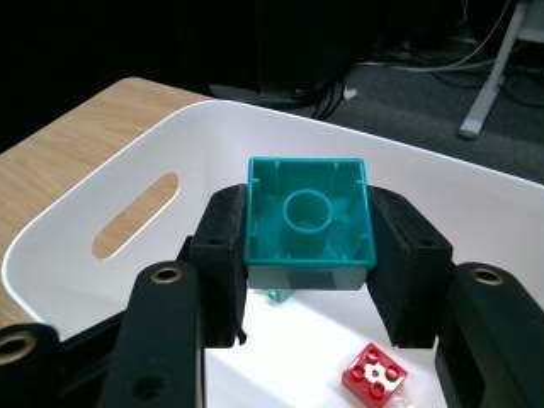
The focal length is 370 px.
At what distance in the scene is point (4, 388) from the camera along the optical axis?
0.161 feet

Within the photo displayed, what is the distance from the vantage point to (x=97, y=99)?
0.595m

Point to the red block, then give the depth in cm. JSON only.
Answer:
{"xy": [374, 373], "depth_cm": 24.9}

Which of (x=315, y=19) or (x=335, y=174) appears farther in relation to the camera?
(x=315, y=19)

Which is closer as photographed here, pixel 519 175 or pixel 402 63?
pixel 519 175

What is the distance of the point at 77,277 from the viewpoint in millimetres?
235

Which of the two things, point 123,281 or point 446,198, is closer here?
point 446,198

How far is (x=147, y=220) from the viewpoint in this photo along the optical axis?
1.316 feet

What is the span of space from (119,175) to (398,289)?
0.692 ft

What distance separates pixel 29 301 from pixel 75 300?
2.30 inches

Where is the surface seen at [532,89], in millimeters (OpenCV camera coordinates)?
(1170, -515, 1631)

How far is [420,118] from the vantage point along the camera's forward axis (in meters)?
1.559

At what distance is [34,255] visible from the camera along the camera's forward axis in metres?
0.203

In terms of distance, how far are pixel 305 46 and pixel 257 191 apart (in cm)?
150.2

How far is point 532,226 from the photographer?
19.6cm

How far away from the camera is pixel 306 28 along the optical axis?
55.22 inches

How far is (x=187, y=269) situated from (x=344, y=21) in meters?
1.753

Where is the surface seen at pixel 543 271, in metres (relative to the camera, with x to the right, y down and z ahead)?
(0.147, 0.036, 0.198)

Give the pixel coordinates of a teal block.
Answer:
[308, 223]
